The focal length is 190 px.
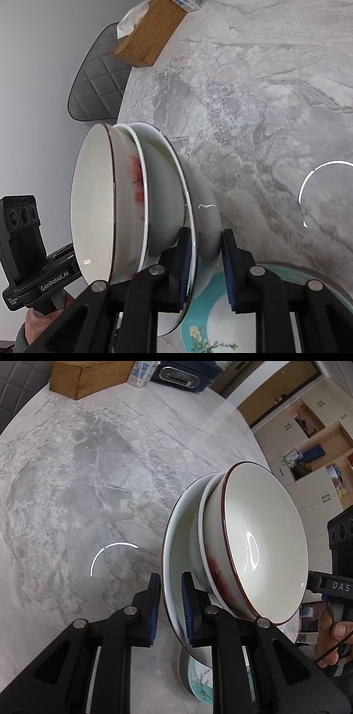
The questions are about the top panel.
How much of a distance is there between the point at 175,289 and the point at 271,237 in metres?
0.146

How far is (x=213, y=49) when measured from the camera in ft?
0.946

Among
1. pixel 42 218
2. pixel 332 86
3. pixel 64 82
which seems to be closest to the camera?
pixel 332 86

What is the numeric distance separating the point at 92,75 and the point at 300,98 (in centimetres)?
83.5

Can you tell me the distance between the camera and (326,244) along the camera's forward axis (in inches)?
5.15

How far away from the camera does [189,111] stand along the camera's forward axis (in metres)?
0.300

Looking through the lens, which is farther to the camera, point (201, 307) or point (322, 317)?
point (201, 307)

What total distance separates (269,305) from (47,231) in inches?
36.32

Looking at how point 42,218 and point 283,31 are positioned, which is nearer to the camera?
point 283,31

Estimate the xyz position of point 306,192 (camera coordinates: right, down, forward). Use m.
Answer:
(0.125, 0.015, 0.156)

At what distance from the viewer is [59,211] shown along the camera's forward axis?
75.7 centimetres

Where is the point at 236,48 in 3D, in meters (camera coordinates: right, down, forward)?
(0.087, -0.209, 0.250)

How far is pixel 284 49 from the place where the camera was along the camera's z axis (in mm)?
189

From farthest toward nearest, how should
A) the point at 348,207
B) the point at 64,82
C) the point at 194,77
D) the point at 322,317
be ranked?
the point at 64,82, the point at 194,77, the point at 348,207, the point at 322,317

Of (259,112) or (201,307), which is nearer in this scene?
(201,307)

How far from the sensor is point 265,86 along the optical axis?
206mm

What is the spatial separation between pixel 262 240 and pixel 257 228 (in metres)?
0.014

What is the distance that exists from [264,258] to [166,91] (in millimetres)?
334

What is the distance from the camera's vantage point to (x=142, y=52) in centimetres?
40.6

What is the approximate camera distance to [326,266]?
12.5 centimetres

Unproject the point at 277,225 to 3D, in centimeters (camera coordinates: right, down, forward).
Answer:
(10.1, 4.9, 17.3)

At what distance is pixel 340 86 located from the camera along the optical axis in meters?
0.135

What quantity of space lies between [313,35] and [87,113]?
0.835 meters
